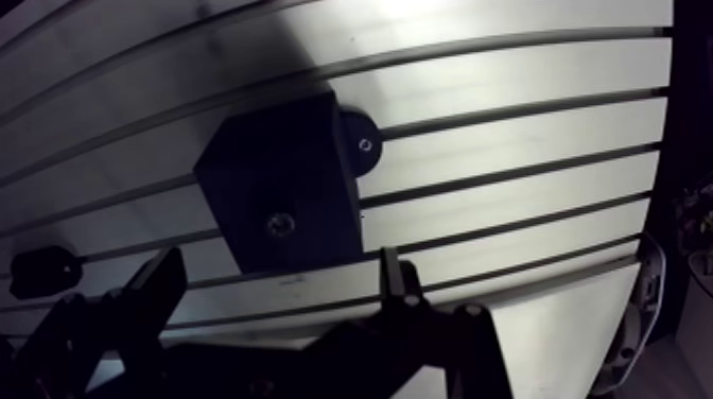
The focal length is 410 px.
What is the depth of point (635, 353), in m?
0.40
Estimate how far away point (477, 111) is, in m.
0.26
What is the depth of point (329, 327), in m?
0.37
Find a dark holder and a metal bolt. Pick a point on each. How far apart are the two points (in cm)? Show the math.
Dark holder: at (285, 158), depth: about 19.5 cm
Metal bolt: at (280, 222), depth: about 21.2 cm
Gap across the image: about 3.2 cm
Depth gap = 21.2 - 19.5 = 1.7 cm
Distance = sqrt(gap across the image^2 + depth gap^2) = sqrt(3.2^2 + 1.7^2) = 3.6 cm
